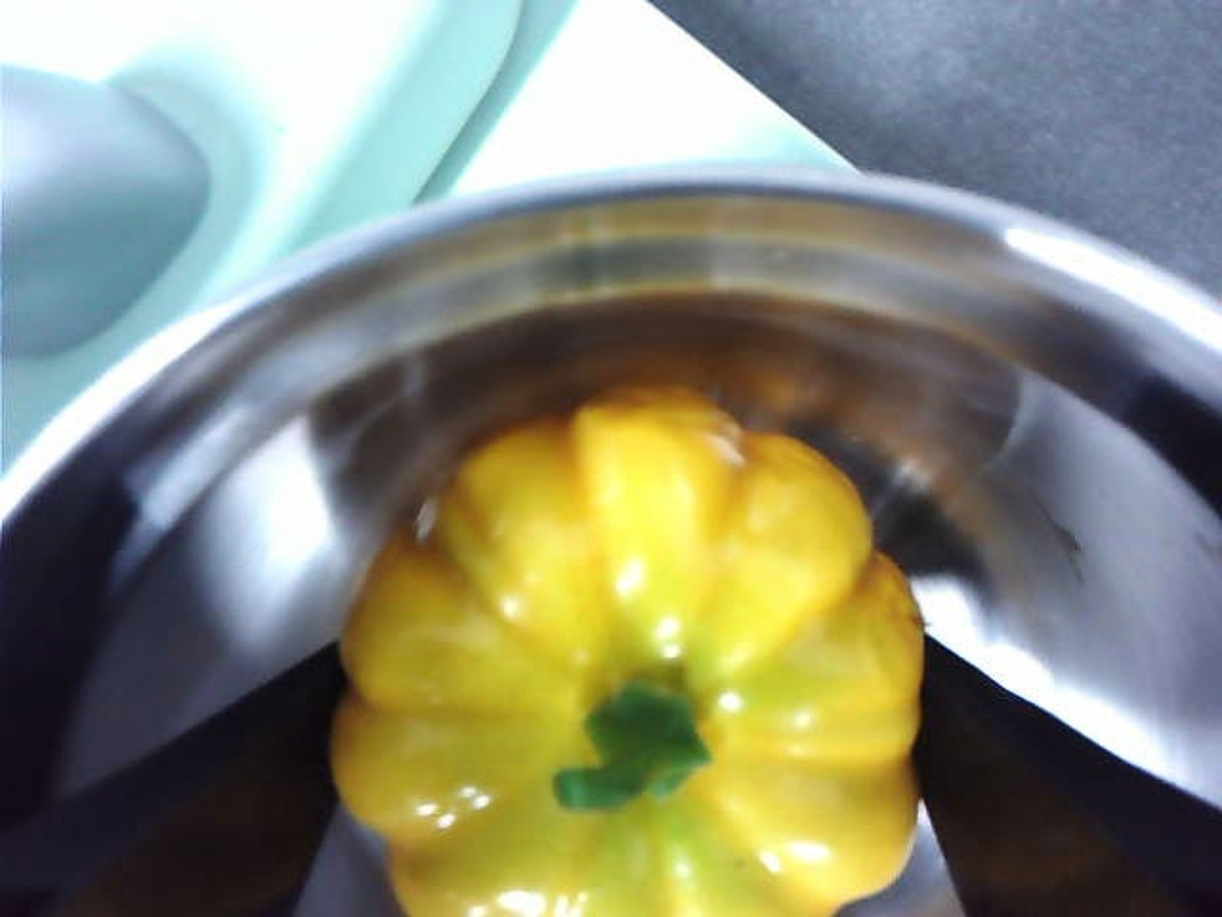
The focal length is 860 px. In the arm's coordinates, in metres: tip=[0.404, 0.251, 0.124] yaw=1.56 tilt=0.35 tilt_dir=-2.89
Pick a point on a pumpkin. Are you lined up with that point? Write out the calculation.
Pumpkin: pixel (631, 650)
Where the gripper would land: (633, 662)
Offset right in the picture ≈ 0.002 m
Offset up in the picture ≈ 0.009 m
Picture right, in the arm's axes = (cos(yaw), sin(yaw)) = (cos(1.56), sin(1.56)) = (0.011, 1.000)
Picture up, in the arm's axes = (-sin(yaw), cos(yaw)) = (-1.000, 0.011)
Move = offset right * picture right + offset up * picture up = 0.002 * (0.011, 1.000) + 0.009 * (-1.000, 0.011) = (-0.009, 0.002) m
New position = tip + move = (0.404, 0.251) + (-0.009, 0.002) = (0.395, 0.253) m
Length of the move = sqrt((-0.009)^2 + 0.002^2) = 0.009 m
Lined up (within 0.02 m)? 0.009 < 0.02, so yes
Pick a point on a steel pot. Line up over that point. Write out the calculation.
Steel pot: pixel (575, 251)
Where the gripper would land: (633, 662)
Offset right in the picture ≈ -0.008 m
Offset up in the picture ≈ 0.056 m
Picture right, in the arm's axes = (cos(yaw), sin(yaw)) = (cos(1.56), sin(1.56)) = (0.011, 1.000)
Picture up, in the arm's axes = (-sin(yaw), cos(yaw)) = (-1.000, 0.011)
Move = offset right * picture right + offset up * picture up = -0.008 * (0.011, 1.000) + 0.056 * (-1.000, 0.011) = (-0.056, -0.007) m
New position = tip + move = (0.404, 0.251) + (-0.056, -0.007) = (0.348, 0.244) m
Length of the move = sqrt((-0.056)^2 + (-0.007)^2) = 0.056 m
Already lined up (within 0.02 m)? 0.056 >= 0.02, so no
